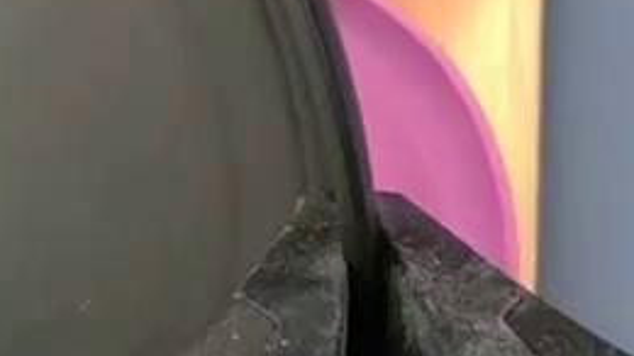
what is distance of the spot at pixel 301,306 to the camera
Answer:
73 millimetres
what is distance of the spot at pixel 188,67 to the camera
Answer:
121 millimetres
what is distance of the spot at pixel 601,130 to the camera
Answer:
280 millimetres
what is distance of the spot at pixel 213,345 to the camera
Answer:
66 millimetres
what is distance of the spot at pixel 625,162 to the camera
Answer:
275 millimetres
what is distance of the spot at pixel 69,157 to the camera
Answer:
138 millimetres
